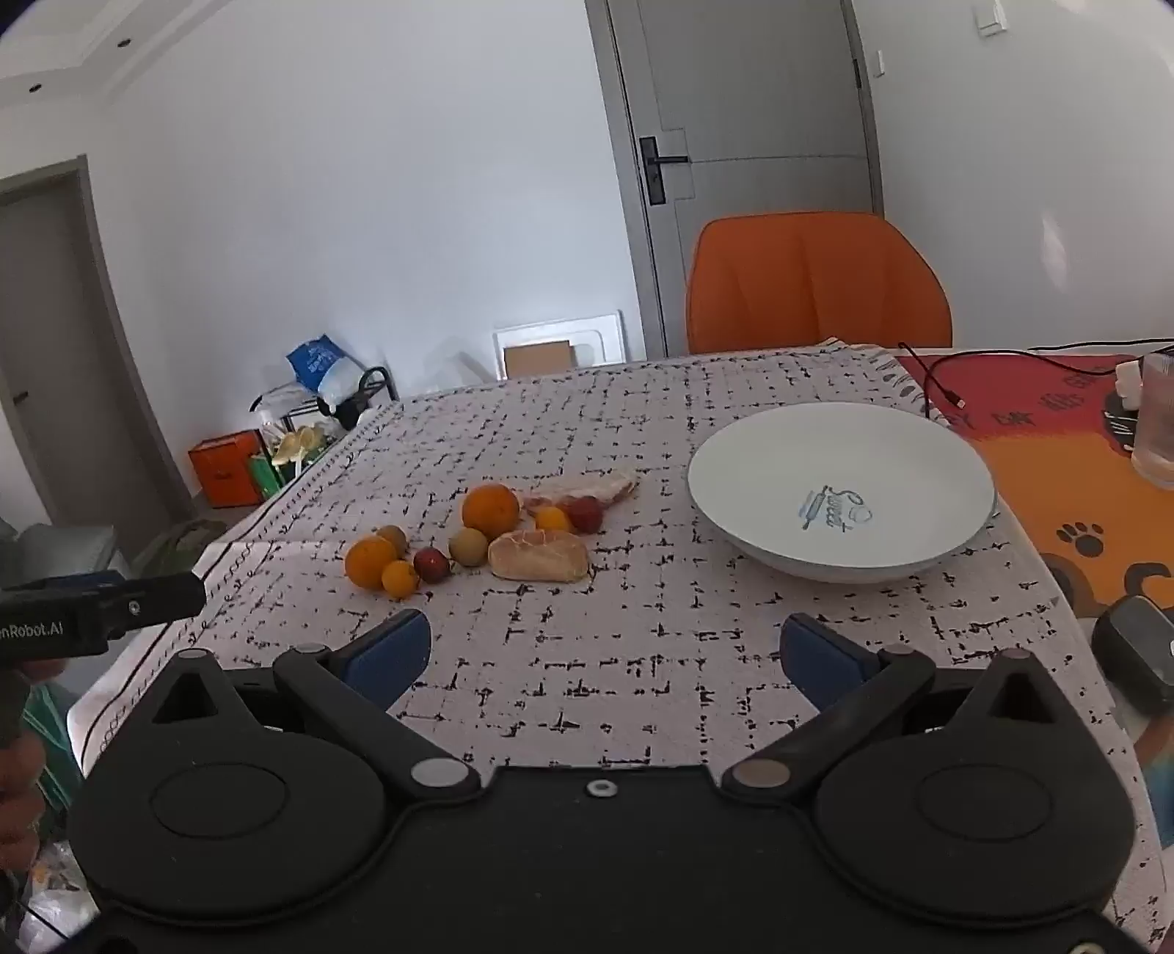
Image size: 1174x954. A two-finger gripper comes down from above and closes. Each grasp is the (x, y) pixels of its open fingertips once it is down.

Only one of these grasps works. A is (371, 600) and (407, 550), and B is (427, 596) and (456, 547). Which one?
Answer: A

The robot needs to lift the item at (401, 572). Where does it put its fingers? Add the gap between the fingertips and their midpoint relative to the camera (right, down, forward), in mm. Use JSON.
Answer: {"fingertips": [[364, 608], [416, 543]], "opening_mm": 71, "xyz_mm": [-147, 62, 357]}

